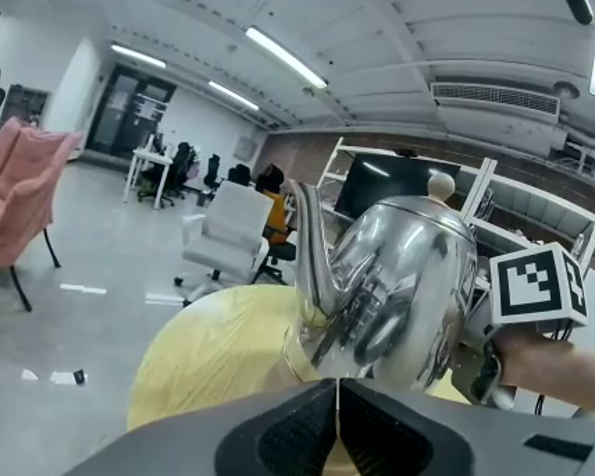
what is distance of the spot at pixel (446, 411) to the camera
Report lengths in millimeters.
53 mm
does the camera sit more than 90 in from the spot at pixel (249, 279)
no
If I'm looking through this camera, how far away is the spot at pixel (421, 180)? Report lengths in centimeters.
154.6 cm
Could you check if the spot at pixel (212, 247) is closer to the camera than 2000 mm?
yes
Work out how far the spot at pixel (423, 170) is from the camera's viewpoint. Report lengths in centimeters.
155.3 cm
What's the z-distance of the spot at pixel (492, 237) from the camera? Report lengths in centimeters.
133.1 cm
